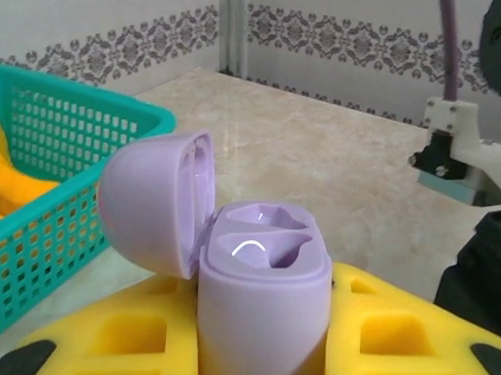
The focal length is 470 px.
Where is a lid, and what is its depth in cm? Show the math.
Position in the image: (155, 201)
Opposite edges: (154, 138), (158, 272)
Apparent span = √((158 - 154)² + (272 - 138)²) = 134 px
Real span ≈ 2.0 cm
Distance from the camera = focal length · real span / apparent span = 470 · 2.0 / 134 = 7.0 cm
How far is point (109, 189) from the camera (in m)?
0.068
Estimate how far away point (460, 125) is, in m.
0.230
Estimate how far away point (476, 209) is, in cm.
46.1
